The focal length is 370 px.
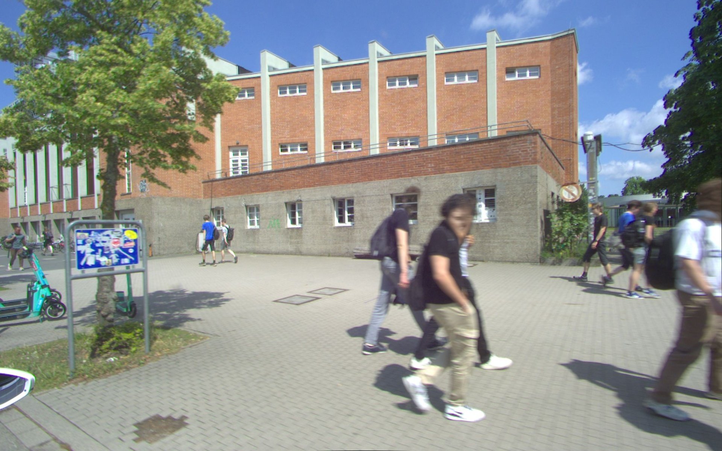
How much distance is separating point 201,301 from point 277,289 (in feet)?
5.50

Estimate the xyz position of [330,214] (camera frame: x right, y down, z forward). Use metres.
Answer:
(-1.37, -0.75, 16.57)

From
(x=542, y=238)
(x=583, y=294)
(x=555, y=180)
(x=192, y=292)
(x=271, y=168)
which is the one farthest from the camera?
(x=271, y=168)

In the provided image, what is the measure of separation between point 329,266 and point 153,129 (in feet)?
29.6

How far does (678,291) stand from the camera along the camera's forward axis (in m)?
2.85

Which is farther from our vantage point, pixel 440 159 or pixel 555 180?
pixel 555 180

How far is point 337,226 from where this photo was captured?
53.7ft

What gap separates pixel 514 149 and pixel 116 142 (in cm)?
1124

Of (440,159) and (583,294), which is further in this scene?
(440,159)

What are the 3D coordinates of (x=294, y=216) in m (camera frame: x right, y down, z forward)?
(-3.43, -0.78, 18.97)

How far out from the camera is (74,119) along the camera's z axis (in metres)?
4.15

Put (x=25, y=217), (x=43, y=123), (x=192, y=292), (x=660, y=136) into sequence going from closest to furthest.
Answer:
(x=43, y=123), (x=192, y=292), (x=660, y=136), (x=25, y=217)

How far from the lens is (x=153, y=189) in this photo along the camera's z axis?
765 inches

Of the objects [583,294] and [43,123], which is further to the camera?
[583,294]

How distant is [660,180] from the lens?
2464cm

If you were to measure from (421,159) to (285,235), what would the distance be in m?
7.81

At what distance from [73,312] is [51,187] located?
43.8 meters

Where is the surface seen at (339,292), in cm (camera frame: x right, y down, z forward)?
(-48, 128, 811)

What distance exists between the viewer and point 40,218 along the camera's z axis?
34.5 meters

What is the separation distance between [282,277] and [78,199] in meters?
28.4

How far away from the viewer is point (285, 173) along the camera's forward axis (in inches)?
712

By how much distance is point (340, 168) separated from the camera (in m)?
16.3

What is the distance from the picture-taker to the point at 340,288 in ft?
28.1
